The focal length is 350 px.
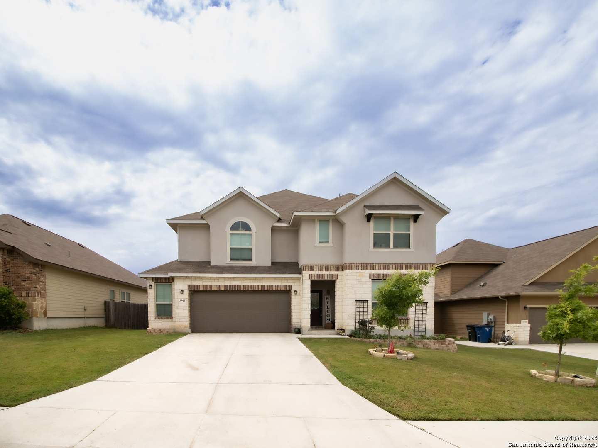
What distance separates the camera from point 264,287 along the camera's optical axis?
1681 centimetres

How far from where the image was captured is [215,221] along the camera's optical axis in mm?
17750

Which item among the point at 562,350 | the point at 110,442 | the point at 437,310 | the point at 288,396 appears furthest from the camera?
the point at 437,310

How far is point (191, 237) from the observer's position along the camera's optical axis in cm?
1842

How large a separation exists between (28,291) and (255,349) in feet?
38.8

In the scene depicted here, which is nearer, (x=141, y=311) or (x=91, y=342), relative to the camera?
(x=91, y=342)

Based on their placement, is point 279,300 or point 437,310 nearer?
point 279,300

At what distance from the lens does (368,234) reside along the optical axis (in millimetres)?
16438

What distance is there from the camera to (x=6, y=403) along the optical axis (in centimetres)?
605

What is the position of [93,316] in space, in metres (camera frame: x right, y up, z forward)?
(-12.48, -5.64, 21.00)

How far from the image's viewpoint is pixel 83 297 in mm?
20156

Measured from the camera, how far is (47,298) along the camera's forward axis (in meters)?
16.9

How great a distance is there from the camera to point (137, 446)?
4.80 m

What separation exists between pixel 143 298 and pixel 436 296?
24.2m

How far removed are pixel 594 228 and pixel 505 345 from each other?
27.6ft

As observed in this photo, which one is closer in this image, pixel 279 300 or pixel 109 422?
pixel 109 422

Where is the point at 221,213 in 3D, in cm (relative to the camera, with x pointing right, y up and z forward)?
(-399, 52, 1778)

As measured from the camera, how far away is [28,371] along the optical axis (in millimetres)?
8234

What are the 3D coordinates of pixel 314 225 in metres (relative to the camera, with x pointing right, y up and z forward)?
(0.78, -0.05, 16.89)

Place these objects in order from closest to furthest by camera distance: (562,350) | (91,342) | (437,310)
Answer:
1. (91,342)
2. (562,350)
3. (437,310)

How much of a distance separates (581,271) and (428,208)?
8.13m

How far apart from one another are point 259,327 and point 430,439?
12.3 meters

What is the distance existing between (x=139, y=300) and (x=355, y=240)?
21674 mm
